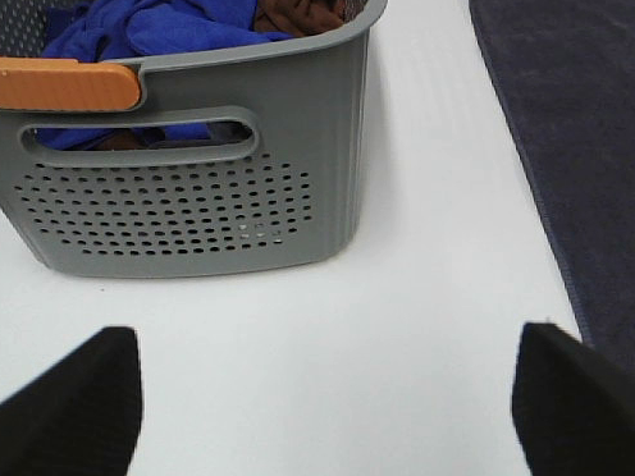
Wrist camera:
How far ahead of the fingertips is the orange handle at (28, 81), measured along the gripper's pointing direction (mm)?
190
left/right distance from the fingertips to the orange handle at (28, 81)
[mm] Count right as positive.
-132
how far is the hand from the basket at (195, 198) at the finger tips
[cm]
26.1
